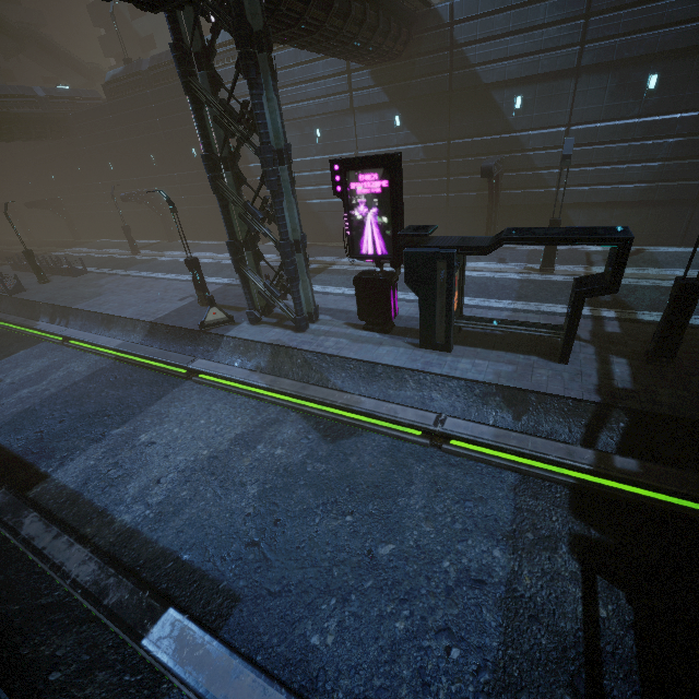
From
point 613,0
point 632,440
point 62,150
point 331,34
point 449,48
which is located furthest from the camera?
point 62,150

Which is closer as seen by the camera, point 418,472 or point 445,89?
point 418,472

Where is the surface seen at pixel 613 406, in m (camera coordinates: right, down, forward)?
(6.74, 1.47, 8.93)

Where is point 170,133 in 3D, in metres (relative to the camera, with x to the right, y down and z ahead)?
(-14.87, -17.97, 29.11)

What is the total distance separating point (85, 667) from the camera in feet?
19.9

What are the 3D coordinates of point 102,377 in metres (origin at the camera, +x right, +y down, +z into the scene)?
(-10.82, 1.22, 15.28)

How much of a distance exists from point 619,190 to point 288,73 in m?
20.7

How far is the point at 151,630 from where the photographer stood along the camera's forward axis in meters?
6.02

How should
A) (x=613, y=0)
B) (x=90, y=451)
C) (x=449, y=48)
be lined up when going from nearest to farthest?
(x=90, y=451) < (x=613, y=0) < (x=449, y=48)

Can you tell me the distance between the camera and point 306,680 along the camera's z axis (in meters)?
5.78

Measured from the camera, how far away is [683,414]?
27.5 ft

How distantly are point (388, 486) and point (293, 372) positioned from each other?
5.99 metres

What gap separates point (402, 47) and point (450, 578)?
23.2 metres

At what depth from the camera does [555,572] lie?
674cm

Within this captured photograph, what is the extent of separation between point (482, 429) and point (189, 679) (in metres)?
7.64

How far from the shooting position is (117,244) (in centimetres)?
3759

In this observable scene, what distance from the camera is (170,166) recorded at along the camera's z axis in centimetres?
3116

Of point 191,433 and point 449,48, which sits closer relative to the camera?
point 191,433

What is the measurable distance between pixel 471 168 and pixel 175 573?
22819 millimetres

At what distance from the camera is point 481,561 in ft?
23.2

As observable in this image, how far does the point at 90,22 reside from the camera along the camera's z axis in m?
72.1

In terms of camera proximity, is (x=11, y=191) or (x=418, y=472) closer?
(x=418, y=472)

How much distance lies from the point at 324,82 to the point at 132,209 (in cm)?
2574
